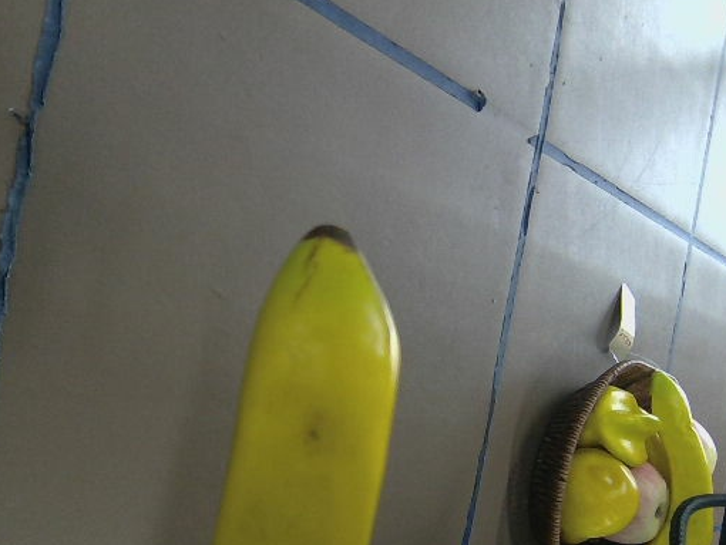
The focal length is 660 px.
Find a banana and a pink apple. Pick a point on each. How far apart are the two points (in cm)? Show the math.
Banana: pixel (322, 367), depth ≈ 12.6 cm
Pink apple: pixel (648, 522), depth ≈ 59.1 cm
Offset across the image ≈ 36.9 cm
Depth offset = 59.1 - 12.6 = 46.5 cm
Total distance = √(offset across the image² + depth offset²) = √(36.9² + 46.5²) = 59.4 cm
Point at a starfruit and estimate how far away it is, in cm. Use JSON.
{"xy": [619, 427], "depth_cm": 56.2}
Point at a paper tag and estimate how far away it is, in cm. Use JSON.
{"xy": [622, 342], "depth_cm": 67.4}
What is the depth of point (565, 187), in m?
0.574
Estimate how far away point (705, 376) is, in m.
0.912
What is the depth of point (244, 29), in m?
0.328
